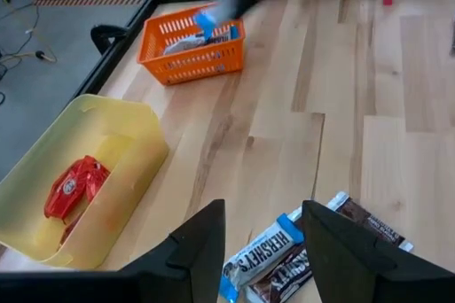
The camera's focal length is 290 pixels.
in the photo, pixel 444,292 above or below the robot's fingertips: below
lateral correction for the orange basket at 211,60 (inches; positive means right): -1.9
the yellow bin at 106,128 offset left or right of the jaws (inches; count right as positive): -7.5
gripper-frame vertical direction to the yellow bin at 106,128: down
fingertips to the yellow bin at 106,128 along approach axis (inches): 11.3
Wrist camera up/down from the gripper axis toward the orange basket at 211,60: up
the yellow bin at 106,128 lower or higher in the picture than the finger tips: higher
